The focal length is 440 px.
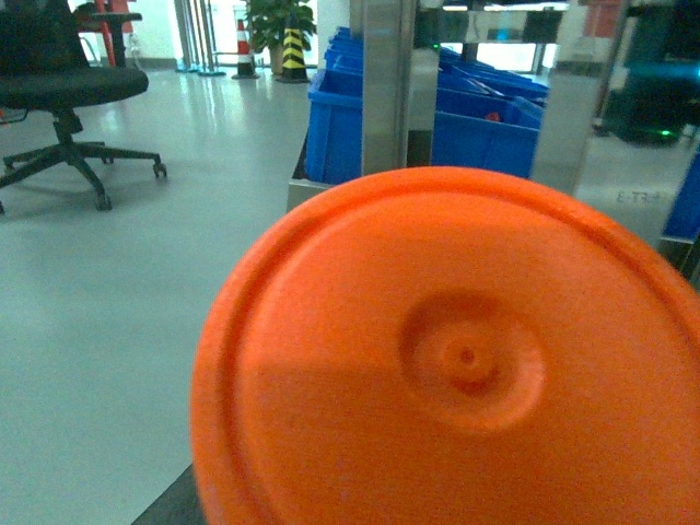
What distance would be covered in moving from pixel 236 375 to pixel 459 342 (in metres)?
0.04

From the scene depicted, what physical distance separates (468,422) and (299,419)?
0.03 m

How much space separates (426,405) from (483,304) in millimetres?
21

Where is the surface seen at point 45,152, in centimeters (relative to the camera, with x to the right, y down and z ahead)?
(-119.6, -46.6, 168.3)

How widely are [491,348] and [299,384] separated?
3.3 centimetres

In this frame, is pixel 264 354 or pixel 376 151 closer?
pixel 264 354

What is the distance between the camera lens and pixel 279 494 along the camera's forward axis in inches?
2.55

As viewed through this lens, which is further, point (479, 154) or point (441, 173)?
point (479, 154)

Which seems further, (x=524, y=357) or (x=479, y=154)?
(x=479, y=154)

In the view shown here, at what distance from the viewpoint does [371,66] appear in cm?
64.3

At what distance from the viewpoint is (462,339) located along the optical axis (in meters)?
0.08

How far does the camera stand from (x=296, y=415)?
70 millimetres

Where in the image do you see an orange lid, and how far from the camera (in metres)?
(459, 360), 0.073 metres

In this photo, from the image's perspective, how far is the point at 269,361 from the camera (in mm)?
74

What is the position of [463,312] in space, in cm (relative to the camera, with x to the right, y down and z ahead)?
(1.8, 0.7, 7.8)

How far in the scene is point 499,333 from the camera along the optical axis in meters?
0.08

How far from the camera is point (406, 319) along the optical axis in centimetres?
7.7

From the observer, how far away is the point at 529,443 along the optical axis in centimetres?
6.8
